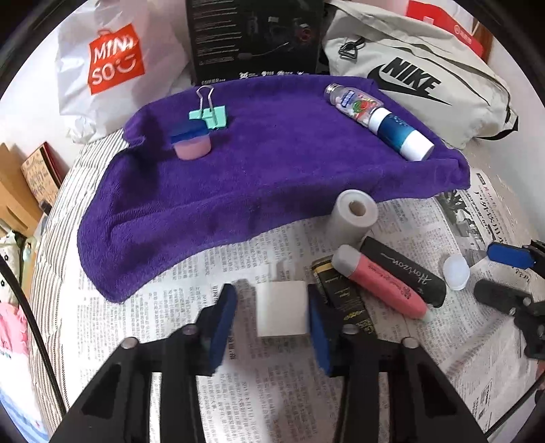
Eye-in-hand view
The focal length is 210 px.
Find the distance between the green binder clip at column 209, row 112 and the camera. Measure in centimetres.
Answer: 19.6 cm, roughly.
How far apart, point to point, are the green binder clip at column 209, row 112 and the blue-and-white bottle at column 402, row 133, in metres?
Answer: Just about 0.211 m.
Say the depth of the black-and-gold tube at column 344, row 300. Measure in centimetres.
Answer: It's 11.4 cm away.
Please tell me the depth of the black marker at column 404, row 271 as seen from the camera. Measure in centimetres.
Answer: Approximately 11.9 cm.
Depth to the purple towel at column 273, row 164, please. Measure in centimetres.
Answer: Roughly 17.4 cm.
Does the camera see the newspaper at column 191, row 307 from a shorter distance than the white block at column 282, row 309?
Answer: Nope.
